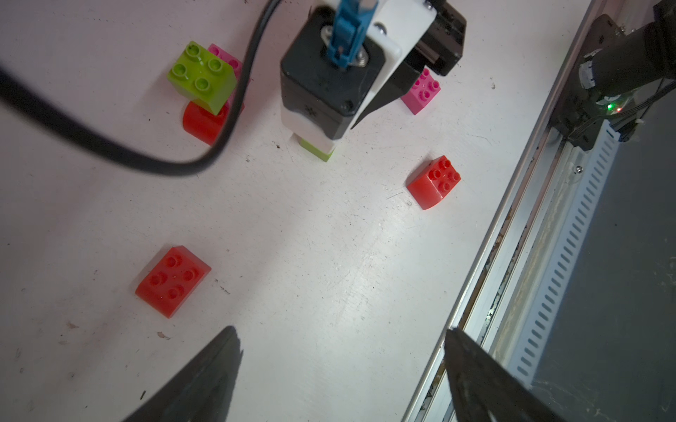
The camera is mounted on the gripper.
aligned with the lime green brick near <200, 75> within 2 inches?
no

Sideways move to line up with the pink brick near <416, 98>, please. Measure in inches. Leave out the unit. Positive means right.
+3.3

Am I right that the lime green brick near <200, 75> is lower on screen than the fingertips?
no

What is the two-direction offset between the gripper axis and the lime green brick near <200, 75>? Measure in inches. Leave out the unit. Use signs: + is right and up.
(-3.8, +3.6)

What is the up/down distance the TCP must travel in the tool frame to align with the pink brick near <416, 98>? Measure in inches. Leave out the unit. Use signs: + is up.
+2.8

